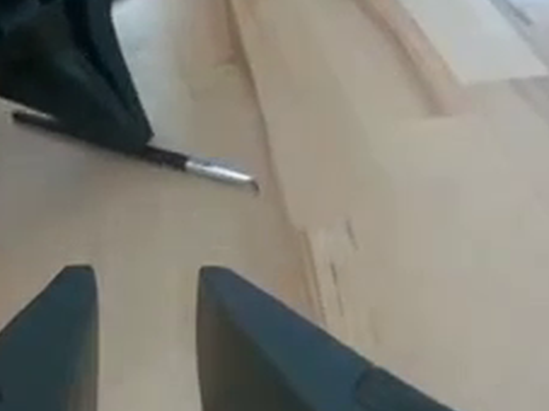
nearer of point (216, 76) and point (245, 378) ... point (245, 378)
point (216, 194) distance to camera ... 33.4 cm
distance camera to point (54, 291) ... 9.3 cm
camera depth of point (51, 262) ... 30.2 cm
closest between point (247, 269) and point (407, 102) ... point (247, 269)
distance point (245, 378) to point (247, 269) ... 21.2 cm
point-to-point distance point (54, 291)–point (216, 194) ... 24.1 cm
